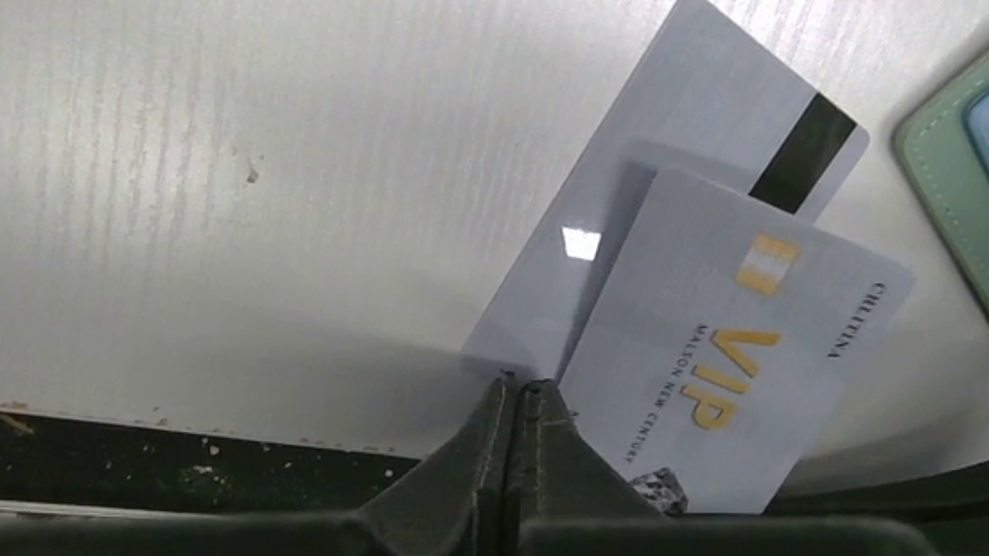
Vertical direction of the card holder at (943, 167) from the silvery credit card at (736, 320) in the frame: up
Measured against the card holder at (943, 167), the silvery credit card falls to the left in the image.
